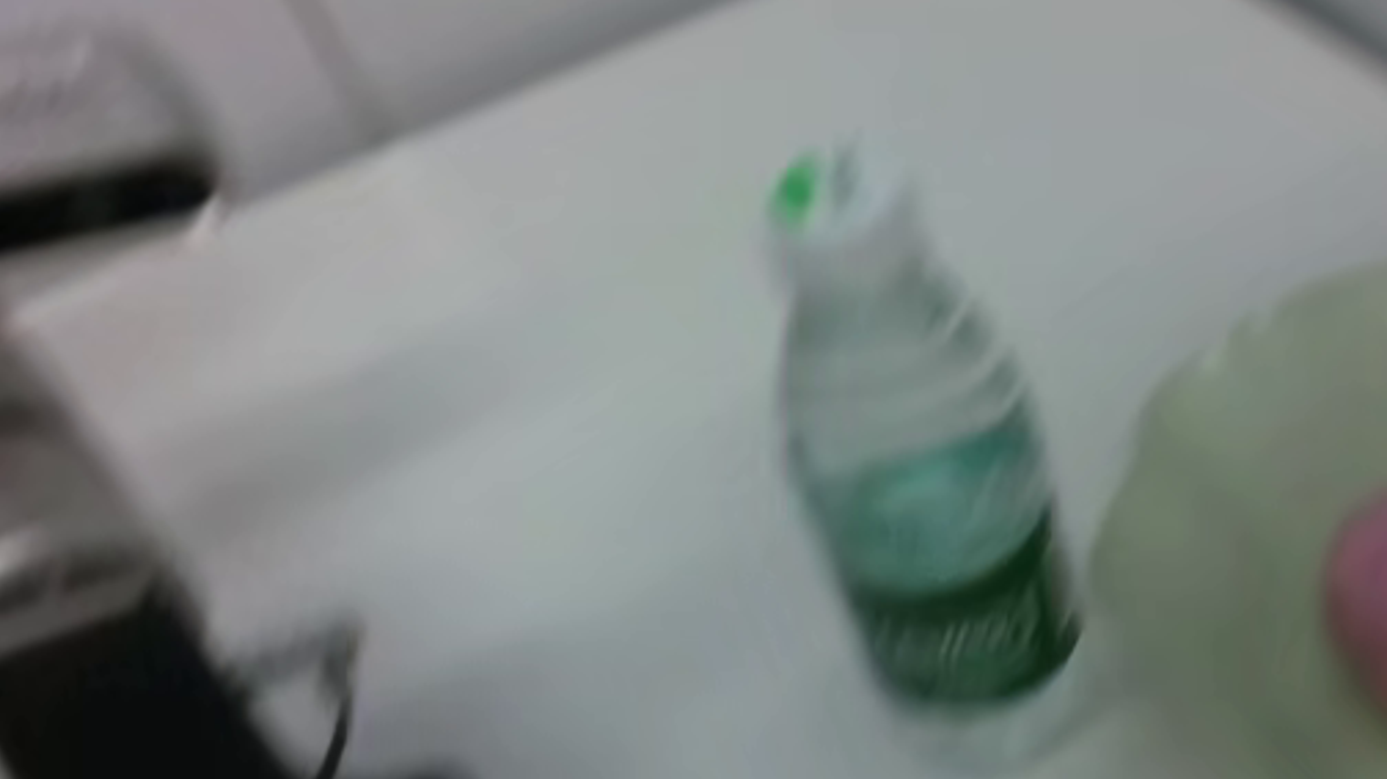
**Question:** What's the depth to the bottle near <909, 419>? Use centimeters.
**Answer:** 35.8

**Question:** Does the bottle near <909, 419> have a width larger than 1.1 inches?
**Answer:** Yep.

